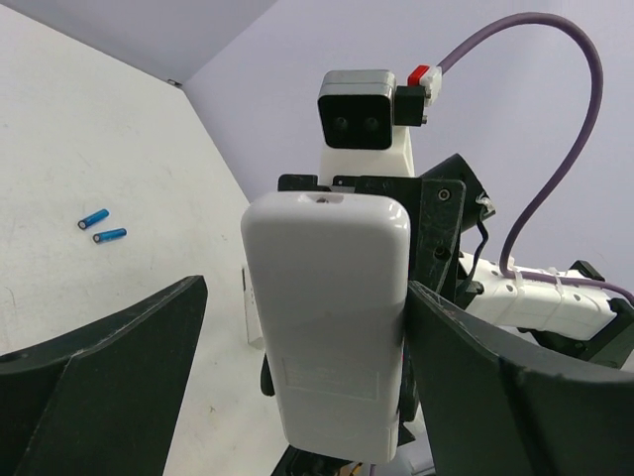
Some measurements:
What's the z-distance of the spot at (x=92, y=39) from the camera?
Answer:
66.5 centimetres
What distance is the spot at (x=229, y=291) from the camera at?
Answer:
60.1 centimetres
How much distance separates the camera from the spot at (x=54, y=94)?
Answer:
50.0 centimetres
From the camera's point of view, is the spot at (x=27, y=78) more than 87 centimetres away?
Answer:
No
farther from camera: the spot at (x=389, y=161) or the spot at (x=503, y=399)?
Answer:
The spot at (x=389, y=161)
How far from the spot at (x=27, y=78) is the spot at (x=503, y=399)?
Answer:
60.6 centimetres
